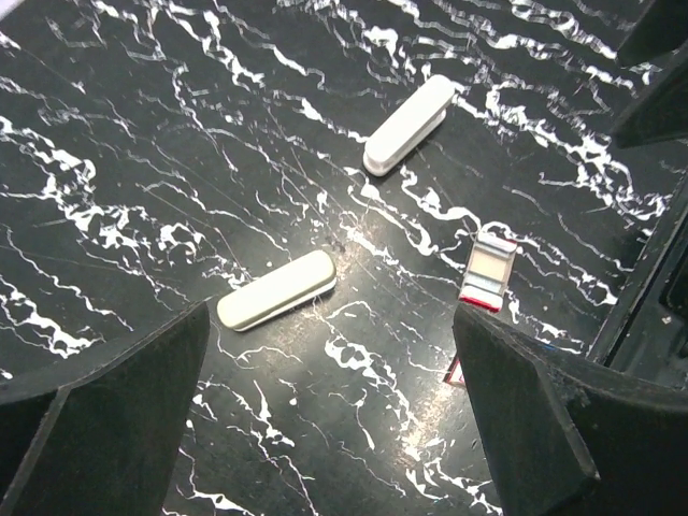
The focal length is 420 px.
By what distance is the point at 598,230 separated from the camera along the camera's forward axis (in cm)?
41.7

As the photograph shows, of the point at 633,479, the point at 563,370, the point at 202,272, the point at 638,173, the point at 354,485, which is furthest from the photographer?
the point at 638,173

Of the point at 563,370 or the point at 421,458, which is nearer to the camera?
the point at 563,370

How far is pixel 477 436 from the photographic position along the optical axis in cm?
36.4

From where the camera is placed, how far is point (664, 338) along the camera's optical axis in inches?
15.51

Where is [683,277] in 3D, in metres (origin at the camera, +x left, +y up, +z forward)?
(-0.338, -0.016, 0.405)

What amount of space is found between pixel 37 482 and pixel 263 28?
1.639 feet

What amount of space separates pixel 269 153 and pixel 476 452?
340 mm

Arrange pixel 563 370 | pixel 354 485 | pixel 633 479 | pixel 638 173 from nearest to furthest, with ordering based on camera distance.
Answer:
pixel 633 479, pixel 563 370, pixel 354 485, pixel 638 173

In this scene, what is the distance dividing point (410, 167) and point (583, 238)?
0.609 feet

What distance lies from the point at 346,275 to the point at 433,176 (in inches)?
5.37

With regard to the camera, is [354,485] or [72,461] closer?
[72,461]

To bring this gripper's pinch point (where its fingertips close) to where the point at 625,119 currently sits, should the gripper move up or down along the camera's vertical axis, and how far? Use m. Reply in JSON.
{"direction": "up", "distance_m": 0.085}

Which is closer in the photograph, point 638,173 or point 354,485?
point 354,485

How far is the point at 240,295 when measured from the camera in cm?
34.8

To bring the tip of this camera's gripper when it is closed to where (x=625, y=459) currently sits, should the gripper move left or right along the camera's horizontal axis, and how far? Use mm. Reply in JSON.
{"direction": "right", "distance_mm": 46}

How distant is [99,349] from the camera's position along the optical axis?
0.096 metres

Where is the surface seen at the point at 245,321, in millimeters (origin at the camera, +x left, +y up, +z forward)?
(75, -50, 347)

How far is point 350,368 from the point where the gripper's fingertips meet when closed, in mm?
239

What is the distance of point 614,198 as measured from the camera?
1.402ft

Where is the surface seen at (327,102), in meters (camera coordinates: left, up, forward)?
(0.009, 0.168, 0.445)

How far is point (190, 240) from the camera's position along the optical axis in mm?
401

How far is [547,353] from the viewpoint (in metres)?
0.096

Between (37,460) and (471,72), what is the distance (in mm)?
503

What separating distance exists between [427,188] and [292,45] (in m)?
0.220

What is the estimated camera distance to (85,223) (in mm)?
402

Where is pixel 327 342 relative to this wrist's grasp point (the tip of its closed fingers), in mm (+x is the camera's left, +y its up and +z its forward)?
(6, -55, 231)
